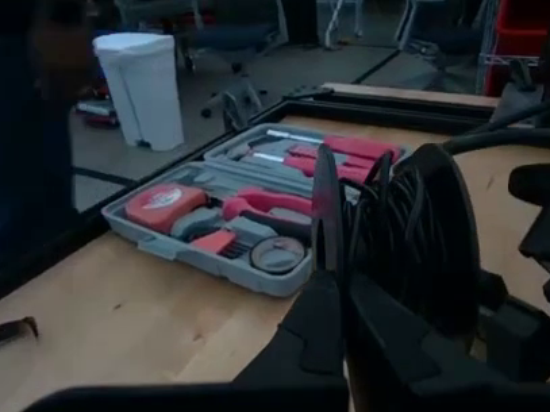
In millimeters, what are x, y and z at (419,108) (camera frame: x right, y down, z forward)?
(201, -135, 597)

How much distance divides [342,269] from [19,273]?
0.33m

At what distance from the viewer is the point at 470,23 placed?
2.84 metres

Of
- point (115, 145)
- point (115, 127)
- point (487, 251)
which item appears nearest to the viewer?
point (487, 251)

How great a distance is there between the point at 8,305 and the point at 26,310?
0.62 inches

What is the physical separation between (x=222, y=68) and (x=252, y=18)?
1.08 meters

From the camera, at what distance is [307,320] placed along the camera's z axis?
0.08 meters

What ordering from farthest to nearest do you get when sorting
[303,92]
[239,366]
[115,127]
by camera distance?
[115,127] > [303,92] > [239,366]

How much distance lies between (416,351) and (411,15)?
10.477 feet

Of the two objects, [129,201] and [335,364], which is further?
[129,201]

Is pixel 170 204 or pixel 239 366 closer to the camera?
pixel 239 366

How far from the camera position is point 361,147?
472mm

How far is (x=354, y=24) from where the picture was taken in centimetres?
471.9

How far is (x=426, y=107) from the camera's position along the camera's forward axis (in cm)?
59.2

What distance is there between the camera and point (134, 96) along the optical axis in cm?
252.0

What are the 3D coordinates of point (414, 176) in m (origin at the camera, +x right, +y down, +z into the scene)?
(0.044, -0.009, 0.136)

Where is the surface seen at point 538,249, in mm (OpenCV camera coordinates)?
(110, 18, 174)

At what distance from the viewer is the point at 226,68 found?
4038 millimetres

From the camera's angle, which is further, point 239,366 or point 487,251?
point 487,251

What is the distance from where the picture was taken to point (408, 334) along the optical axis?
2.78 inches

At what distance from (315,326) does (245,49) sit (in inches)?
119.46

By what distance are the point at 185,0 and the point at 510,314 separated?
341.3 centimetres

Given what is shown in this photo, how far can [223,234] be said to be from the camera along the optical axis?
0.36 m
